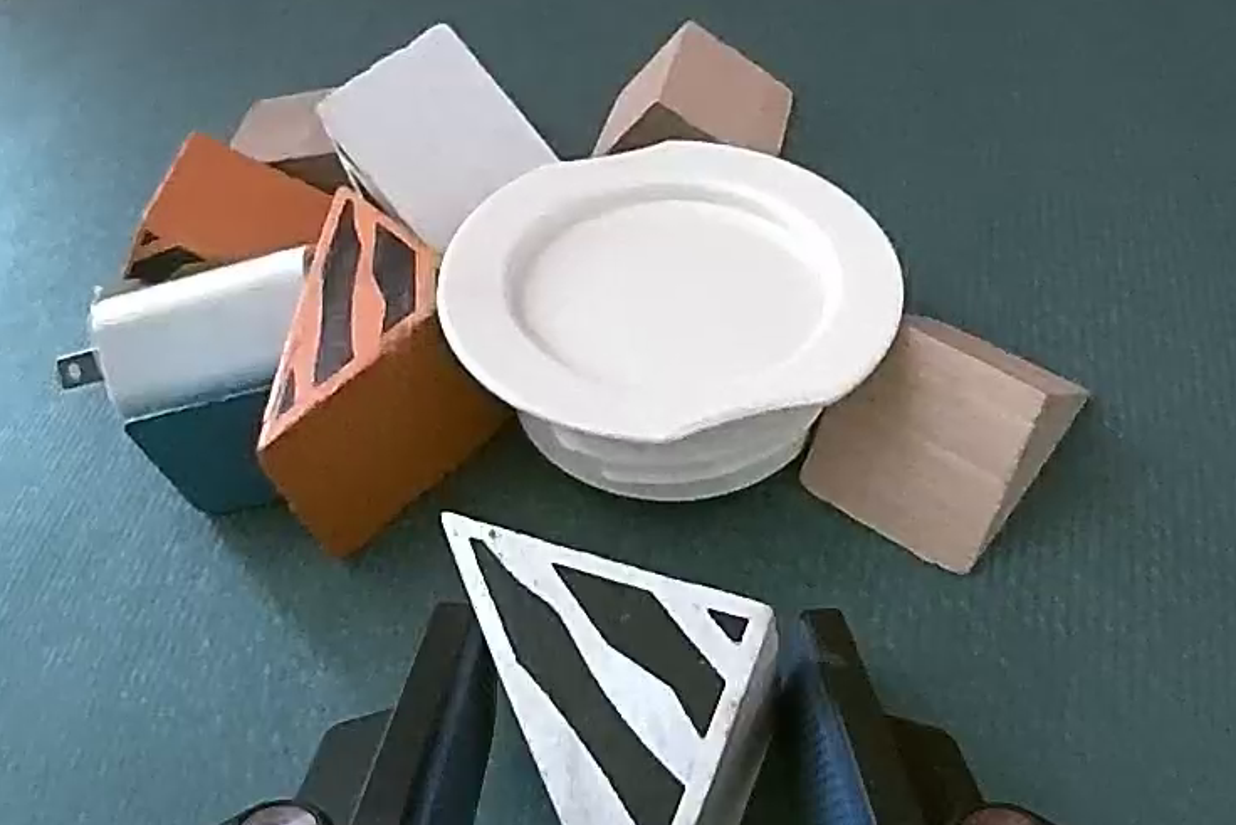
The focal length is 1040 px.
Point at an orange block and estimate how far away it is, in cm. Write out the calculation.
Position in the image: (371, 412)
Endpoints: (258, 447), (434, 299)
Size in the image = √((434 − 258)² + (447 − 299)²) = 230 px
Actual size ≈ 3.3 cm
Distance = focal length × actual size / size in the image = 1040 × 3.3 / 230 = 14.9 cm
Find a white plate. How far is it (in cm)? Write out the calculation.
Position in the image: (670, 291)
Endpoints: (445, 335), (892, 250)
Size in the image = √((892 − 445)² + (335 − 250)²) = 455 px
Actual size ≈ 6.5 cm
Distance = focal length × actual size / size in the image = 1040 × 6.5 / 455 = 14.9 cm
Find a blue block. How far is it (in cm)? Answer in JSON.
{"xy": [204, 442], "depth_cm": 15.5}
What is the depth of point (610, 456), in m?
0.139
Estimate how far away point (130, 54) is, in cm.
31.7
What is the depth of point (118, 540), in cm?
16.8
